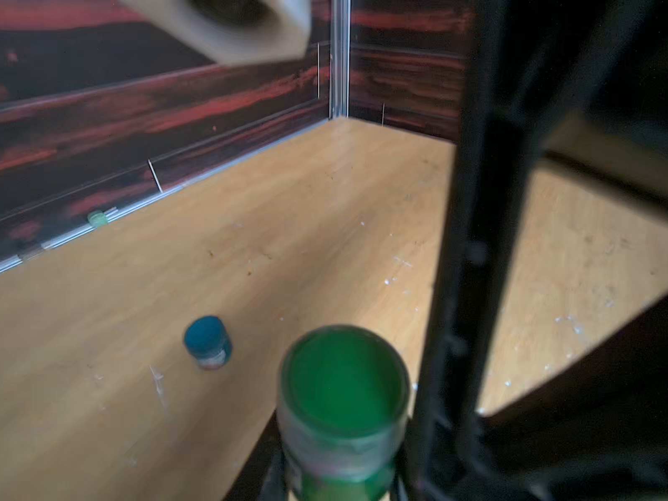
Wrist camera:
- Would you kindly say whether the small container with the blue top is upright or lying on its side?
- It is standing upright.
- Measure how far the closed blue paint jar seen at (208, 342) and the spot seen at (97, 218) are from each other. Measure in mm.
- about 343 millimetres
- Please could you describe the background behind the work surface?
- Dark panels with reddish streaks
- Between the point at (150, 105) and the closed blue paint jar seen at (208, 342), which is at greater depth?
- the point at (150, 105)
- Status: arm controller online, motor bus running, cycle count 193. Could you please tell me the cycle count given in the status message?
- 193 cycles
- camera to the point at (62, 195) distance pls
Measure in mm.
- about 391 millimetres
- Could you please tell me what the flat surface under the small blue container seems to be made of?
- Wood or wood-look laminate
